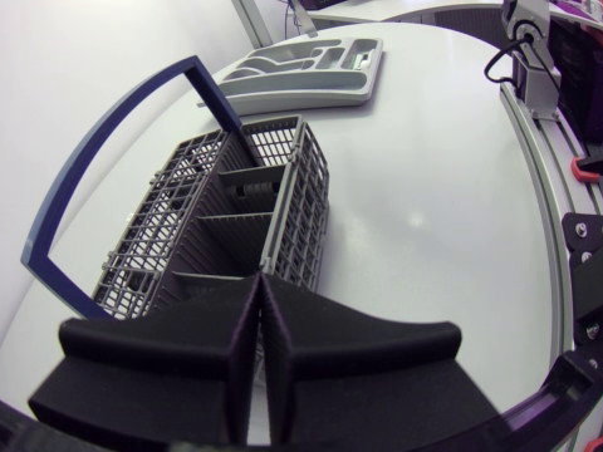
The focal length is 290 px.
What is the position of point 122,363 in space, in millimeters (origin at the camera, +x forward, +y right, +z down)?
(34, -27, 22)

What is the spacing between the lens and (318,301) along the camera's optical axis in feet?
0.239

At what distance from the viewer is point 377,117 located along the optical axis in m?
0.407

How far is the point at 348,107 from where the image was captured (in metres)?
0.446

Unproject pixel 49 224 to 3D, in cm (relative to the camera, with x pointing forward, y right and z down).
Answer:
(9.3, -11.4, 0.2)

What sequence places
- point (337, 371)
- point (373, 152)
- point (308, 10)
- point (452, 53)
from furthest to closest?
point (308, 10) → point (452, 53) → point (373, 152) → point (337, 371)

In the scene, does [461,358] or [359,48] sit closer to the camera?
[461,358]

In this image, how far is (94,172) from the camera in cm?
60.3

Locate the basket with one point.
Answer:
[228, 207]

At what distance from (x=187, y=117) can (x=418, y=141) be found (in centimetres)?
56.8

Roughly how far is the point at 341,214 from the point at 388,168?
0.288 feet

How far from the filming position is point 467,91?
38.5cm

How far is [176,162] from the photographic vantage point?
27.2cm

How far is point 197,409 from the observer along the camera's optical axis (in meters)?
0.031

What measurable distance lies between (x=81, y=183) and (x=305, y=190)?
663mm

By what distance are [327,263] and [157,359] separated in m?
0.257

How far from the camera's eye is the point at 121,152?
0.673 meters

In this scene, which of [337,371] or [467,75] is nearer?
[337,371]
